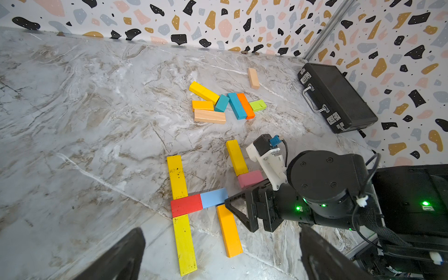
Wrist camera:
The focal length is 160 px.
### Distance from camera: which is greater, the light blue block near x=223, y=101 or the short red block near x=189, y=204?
light blue block

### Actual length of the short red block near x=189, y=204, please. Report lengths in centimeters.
5.9

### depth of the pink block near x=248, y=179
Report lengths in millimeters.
379

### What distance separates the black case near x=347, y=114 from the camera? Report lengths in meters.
0.551

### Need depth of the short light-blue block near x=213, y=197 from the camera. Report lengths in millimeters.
337

